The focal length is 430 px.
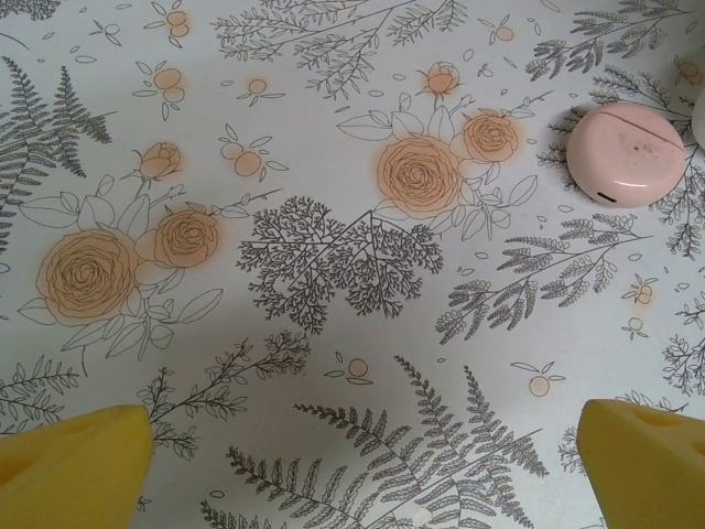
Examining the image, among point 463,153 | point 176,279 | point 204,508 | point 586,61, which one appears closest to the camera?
point 204,508

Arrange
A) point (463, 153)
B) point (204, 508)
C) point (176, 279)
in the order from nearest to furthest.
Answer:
point (204, 508)
point (176, 279)
point (463, 153)

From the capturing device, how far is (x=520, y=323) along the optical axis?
17.9 centimetres

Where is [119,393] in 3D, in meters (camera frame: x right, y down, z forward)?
(-0.090, 0.049, 0.162)

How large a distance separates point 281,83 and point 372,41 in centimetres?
5.3

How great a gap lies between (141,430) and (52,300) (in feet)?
0.37

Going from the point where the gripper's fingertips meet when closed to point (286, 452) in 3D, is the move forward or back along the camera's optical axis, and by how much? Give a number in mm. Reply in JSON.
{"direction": "forward", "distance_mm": 66}

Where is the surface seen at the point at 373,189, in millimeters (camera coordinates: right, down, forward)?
(8, -34, 194)

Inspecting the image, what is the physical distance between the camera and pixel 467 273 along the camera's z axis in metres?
0.18

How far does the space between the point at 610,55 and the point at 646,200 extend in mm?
92

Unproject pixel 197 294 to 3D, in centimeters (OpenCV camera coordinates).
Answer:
(-6.5, 1.2, 17.5)

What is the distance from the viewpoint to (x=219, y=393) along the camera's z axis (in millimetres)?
164

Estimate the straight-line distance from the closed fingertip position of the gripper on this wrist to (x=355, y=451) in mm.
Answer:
76

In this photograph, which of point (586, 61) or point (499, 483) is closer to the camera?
point (499, 483)

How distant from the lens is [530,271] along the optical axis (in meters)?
0.19

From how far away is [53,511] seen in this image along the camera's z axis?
67 mm

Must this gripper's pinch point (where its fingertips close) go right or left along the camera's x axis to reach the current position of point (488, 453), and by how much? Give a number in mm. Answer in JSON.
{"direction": "right", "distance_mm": 49}

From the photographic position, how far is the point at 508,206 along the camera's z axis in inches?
7.67

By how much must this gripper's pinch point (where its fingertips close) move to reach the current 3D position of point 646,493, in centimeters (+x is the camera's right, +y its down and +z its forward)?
(4.8, 0.5, -2.0)

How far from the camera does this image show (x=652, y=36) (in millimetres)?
230

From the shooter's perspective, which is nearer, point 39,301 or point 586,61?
point 39,301

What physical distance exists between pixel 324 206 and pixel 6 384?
14.1 cm

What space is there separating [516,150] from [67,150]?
0.21 metres

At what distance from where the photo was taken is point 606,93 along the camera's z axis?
0.22 metres

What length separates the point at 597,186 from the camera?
18.6 centimetres

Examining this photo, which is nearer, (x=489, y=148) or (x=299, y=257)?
(x=299, y=257)
